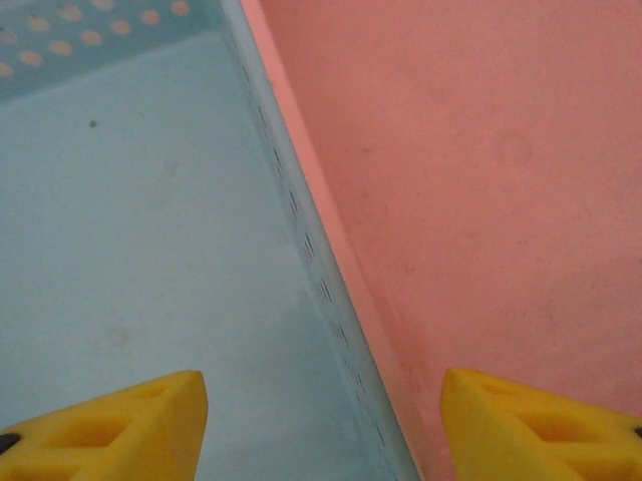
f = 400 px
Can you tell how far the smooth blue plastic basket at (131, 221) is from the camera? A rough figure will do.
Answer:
192 mm.
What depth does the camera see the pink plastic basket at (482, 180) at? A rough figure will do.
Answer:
196 mm.
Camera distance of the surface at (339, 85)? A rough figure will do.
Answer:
204 mm.
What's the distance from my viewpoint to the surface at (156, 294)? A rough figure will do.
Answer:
187 mm.
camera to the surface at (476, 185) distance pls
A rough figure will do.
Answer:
196 mm.
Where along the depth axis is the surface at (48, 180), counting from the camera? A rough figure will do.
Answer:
196 mm.
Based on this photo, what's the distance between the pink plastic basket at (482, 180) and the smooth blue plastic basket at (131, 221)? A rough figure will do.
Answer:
174 mm.
